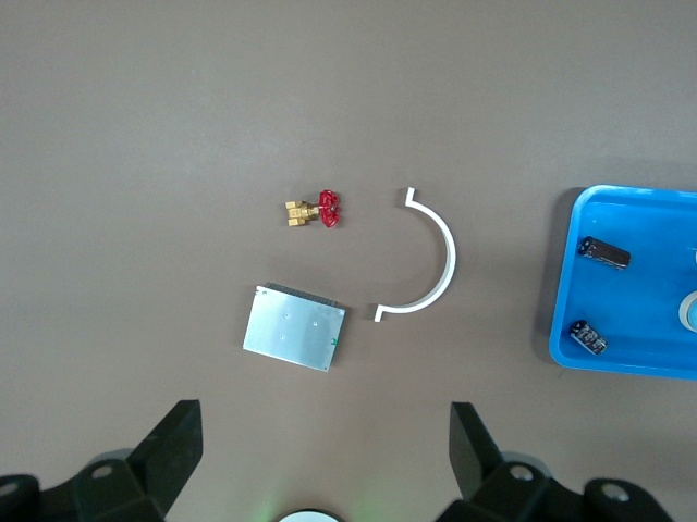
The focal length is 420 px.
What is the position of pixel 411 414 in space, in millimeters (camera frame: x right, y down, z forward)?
(93, 234, 661)

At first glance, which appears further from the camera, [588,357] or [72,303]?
[72,303]

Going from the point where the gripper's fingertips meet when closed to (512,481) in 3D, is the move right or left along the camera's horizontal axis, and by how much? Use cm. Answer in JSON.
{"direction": "right", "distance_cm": 4.9}

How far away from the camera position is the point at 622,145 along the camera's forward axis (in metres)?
0.58

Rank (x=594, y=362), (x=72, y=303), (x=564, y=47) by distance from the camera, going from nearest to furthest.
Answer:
(x=564, y=47) < (x=594, y=362) < (x=72, y=303)

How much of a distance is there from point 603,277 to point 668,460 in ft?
1.04

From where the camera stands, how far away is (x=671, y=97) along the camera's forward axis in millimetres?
571

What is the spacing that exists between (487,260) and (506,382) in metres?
0.19

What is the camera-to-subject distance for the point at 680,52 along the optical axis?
0.56 m

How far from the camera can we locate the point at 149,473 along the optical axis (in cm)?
11.5

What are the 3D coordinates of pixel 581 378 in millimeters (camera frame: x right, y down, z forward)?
(350, 174, 641)

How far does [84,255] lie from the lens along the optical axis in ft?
2.10

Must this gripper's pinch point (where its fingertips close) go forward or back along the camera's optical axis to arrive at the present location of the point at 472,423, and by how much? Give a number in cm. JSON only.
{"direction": "back", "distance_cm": 3.3}

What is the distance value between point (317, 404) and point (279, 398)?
61mm

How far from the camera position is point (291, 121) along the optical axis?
1.957ft

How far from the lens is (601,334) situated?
0.62 m

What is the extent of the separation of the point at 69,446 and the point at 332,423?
0.44 m

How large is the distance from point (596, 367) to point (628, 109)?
364 millimetres

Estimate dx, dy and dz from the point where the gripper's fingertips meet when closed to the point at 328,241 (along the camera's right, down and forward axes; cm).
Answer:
(-2.4, -9.7, 45.8)

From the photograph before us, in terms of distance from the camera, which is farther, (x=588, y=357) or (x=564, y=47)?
(x=588, y=357)

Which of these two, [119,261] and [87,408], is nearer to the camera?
[119,261]

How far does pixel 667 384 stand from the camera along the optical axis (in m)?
0.64

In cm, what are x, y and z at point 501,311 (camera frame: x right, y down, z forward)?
(22.3, 6.9, 62.8)

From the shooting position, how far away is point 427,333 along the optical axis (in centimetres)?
63.8

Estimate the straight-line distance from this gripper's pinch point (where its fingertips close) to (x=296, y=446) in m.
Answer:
0.57

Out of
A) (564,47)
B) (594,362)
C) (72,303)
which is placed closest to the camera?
(564,47)

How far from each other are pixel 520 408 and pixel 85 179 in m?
0.74
